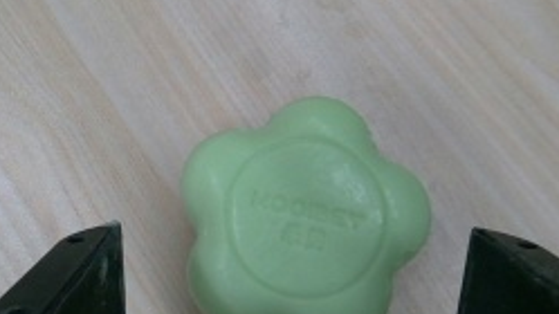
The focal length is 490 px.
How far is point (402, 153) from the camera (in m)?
0.157
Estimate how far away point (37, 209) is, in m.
0.152
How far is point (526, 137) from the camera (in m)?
0.159
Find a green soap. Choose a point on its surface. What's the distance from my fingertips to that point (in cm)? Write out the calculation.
Where the fingertips would meet: at (282, 245), depth ≈ 11.2 cm
Green soap: at (308, 211), depth ≈ 11.8 cm
Forward = object depth − fingertip depth = 11.8 − 11.2 = 0.6 cm
Right of the fingertips ≈ 0.7 cm
Down from the fingertips ≈ -0.8 cm
Straight-line distance = √(forward² + right² + down²) = √(0.6² + 0.7² + (-0.8)²) = 1.2 cm
